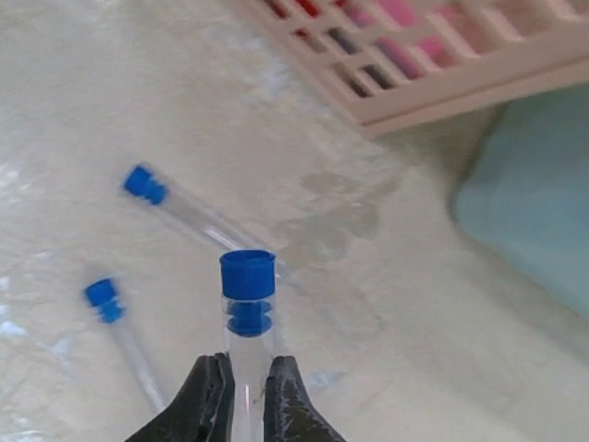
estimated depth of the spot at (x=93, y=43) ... 25.4 centimetres
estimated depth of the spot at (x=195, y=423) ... 9.4 centimetres
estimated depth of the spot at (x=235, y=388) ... 11.5 centimetres
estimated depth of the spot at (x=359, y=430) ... 30.1 centimetres
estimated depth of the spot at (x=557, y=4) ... 16.0 centimetres
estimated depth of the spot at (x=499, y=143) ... 29.9 centimetres
